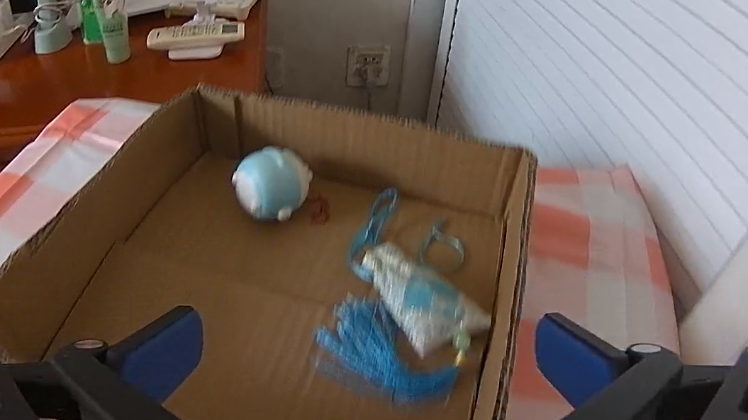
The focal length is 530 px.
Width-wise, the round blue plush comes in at 1.9 inches.
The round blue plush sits 12.9 inches from the camera.
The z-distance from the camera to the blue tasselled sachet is 10.8 inches.
